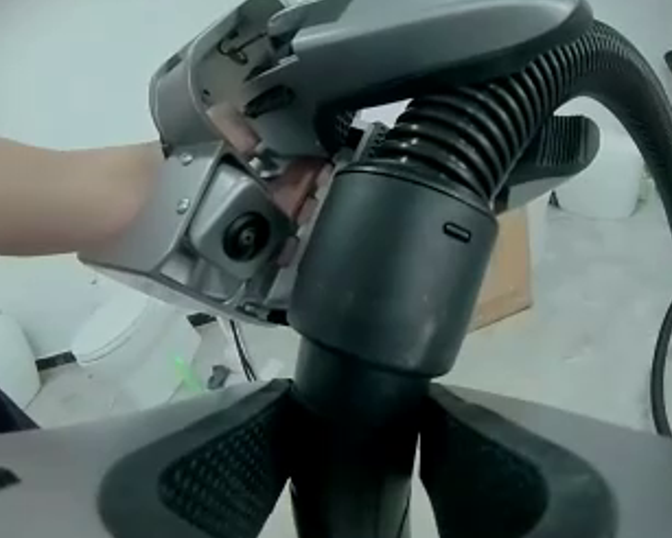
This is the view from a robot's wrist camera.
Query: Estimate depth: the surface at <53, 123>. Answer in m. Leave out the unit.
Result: 1.51
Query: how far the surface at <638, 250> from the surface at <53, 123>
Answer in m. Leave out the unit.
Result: 3.31
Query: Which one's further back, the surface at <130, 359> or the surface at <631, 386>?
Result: surface at <130, 359>
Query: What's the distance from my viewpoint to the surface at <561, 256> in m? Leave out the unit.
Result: 1.53
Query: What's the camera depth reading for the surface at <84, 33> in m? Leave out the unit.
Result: 1.35
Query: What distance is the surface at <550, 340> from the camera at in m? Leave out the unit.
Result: 1.11
